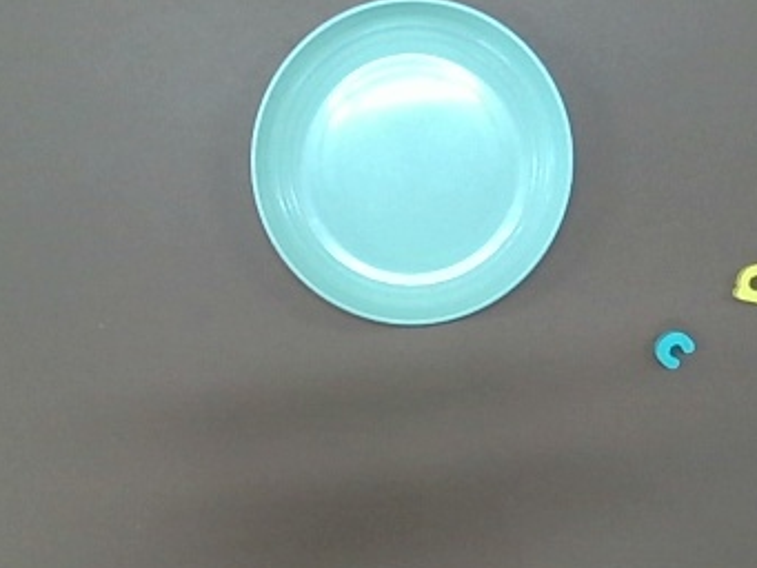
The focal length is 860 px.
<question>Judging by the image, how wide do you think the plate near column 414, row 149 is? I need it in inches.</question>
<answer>Around 8 inches across.</answer>
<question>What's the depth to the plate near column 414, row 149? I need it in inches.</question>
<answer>Around 21 inches.</answer>
